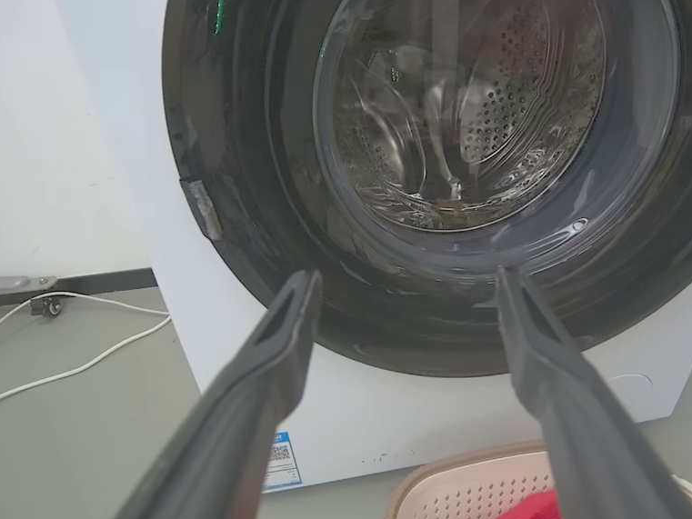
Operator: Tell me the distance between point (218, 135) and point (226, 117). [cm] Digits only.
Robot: 1.4
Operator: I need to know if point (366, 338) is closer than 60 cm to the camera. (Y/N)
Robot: Y
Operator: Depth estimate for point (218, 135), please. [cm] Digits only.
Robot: 33.1
